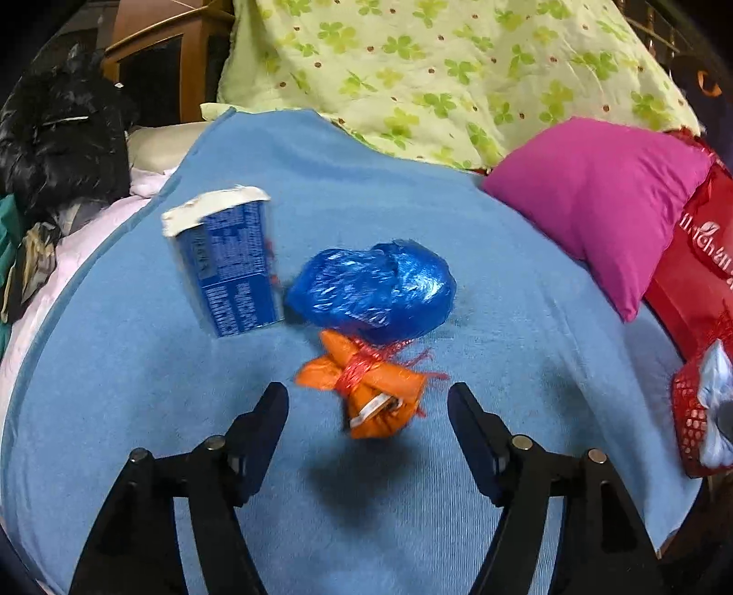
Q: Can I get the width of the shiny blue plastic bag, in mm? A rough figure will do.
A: 55 mm
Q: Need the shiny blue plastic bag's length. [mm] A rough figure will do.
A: 101 mm
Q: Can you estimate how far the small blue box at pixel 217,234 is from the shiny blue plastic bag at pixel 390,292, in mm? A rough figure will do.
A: 99 mm
